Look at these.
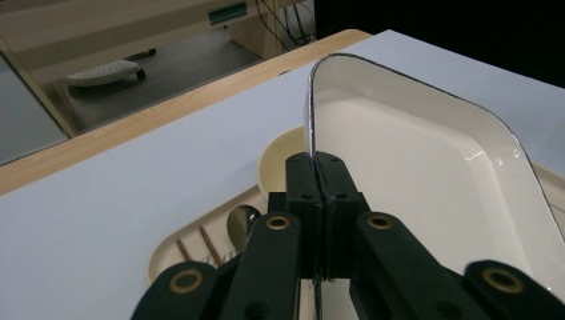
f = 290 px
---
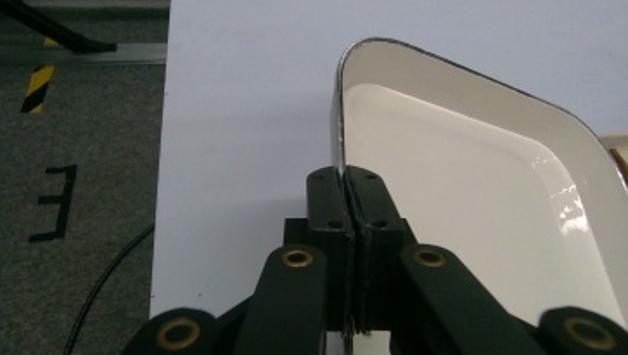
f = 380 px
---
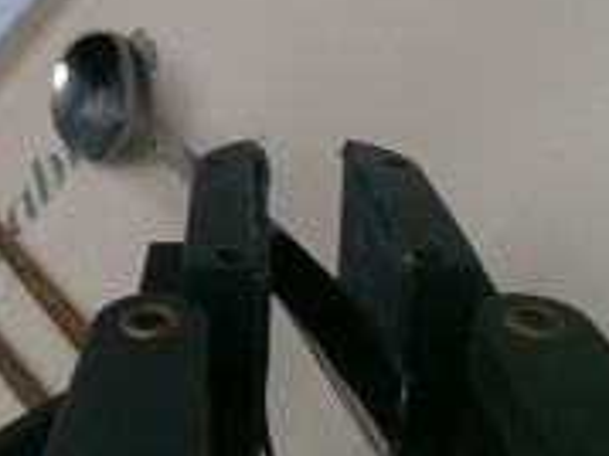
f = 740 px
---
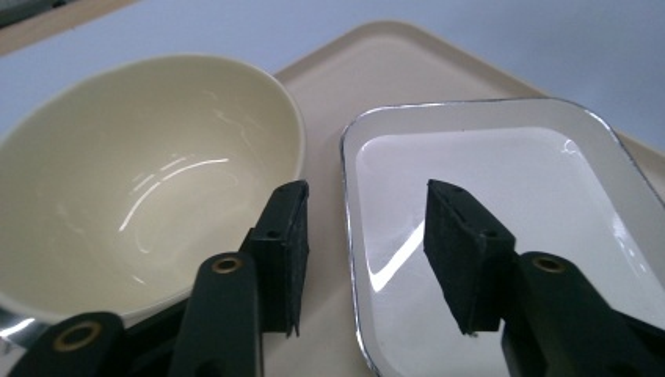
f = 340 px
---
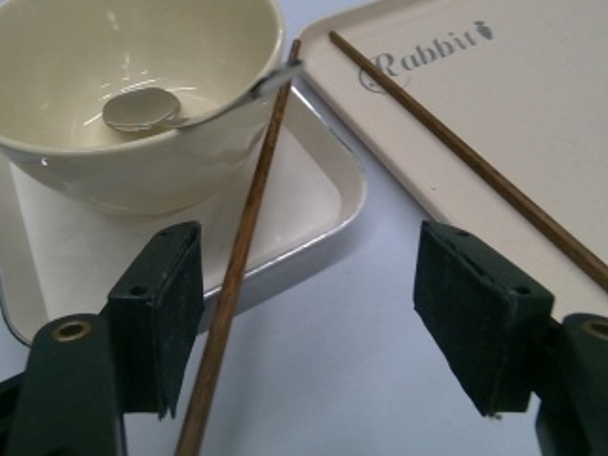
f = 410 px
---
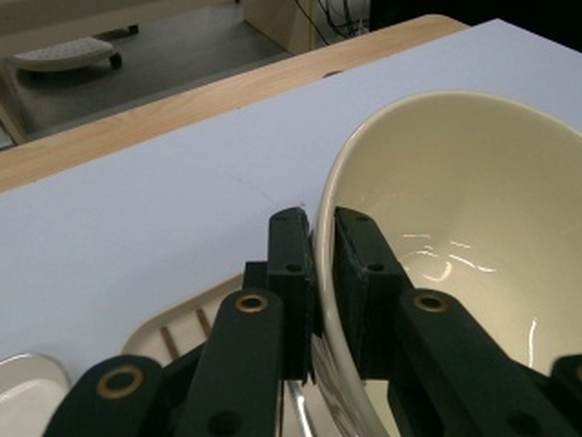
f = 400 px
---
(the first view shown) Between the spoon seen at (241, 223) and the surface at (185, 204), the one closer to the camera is the spoon seen at (241, 223).
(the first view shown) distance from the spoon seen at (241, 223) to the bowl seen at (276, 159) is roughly seven centimetres
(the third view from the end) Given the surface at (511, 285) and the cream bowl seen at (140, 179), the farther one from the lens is the cream bowl seen at (140, 179).
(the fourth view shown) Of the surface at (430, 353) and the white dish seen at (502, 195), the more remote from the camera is the white dish seen at (502, 195).
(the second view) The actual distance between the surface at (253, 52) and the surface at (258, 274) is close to sixteen centimetres.
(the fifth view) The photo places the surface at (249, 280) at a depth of seventeen centimetres.
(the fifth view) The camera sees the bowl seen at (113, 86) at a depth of twenty centimetres.
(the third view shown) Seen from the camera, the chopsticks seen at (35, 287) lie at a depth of nineteen centimetres.
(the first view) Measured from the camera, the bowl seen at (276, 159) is twenty-eight centimetres away.
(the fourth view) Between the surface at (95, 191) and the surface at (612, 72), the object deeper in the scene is the surface at (612, 72).
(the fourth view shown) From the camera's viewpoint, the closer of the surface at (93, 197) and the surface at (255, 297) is the surface at (255, 297).
